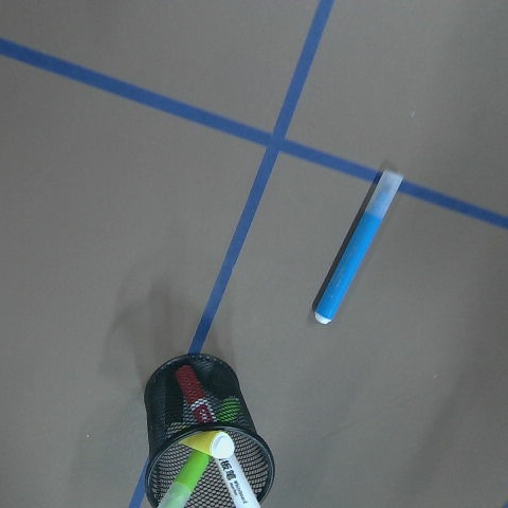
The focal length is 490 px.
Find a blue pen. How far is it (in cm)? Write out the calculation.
Location: (389, 182)
Opposite edges: (320, 322), (394, 173)
Span in pixels = √((394 − 320)² + (322 − 173)²) = 166 px
Physical span ≈ 13.1 cm
Depth = focal length × physical span / span in pixels = 490 × 13.1 / 166 = 38.7 cm
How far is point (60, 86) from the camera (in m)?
0.330
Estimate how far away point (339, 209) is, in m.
0.387
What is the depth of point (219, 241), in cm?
38.2
